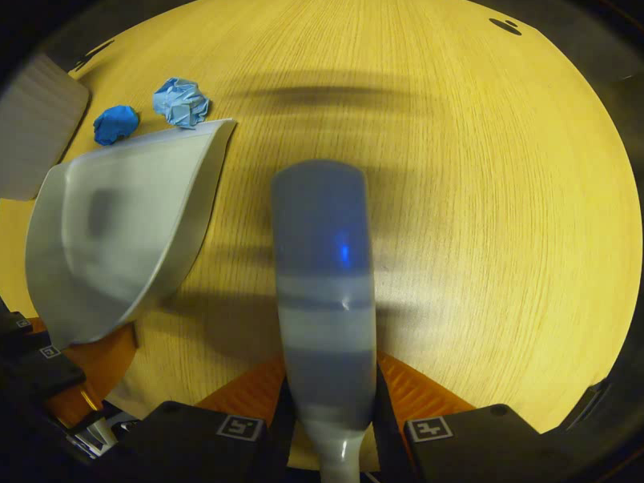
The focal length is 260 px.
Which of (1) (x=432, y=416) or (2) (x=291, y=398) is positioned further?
(2) (x=291, y=398)

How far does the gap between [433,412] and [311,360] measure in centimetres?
5.3

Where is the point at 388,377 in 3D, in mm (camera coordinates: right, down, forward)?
(30, 71, 101)

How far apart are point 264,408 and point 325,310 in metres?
0.052

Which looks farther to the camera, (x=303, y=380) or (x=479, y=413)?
(x=303, y=380)

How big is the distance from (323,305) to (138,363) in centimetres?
18.8

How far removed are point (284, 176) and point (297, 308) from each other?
0.054 meters

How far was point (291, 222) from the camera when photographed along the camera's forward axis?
0.291 feet

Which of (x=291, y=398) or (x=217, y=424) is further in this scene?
(x=291, y=398)

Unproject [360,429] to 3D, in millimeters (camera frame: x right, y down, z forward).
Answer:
(16, 94, 84)

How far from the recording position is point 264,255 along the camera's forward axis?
0.472 feet

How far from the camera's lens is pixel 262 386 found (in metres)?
0.094

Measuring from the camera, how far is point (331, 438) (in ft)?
0.272

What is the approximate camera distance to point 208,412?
62 mm

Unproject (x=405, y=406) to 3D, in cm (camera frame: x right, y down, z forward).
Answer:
(3.2, 7.2, 7.6)

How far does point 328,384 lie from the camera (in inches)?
3.31

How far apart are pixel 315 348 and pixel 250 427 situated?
40 millimetres

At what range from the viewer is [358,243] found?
89 millimetres

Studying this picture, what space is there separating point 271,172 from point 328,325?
0.347 feet

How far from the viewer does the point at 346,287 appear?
0.086 metres

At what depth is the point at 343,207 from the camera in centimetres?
8.8
